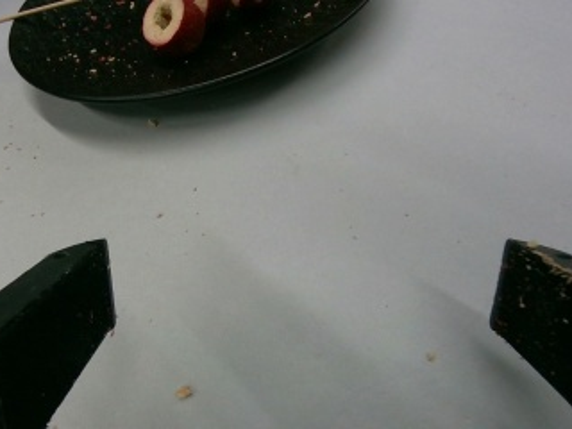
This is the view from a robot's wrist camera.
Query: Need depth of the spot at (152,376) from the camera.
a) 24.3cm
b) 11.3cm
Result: b
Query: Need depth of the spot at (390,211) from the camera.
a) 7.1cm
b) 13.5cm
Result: b
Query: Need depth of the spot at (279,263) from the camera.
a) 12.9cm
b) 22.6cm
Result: a
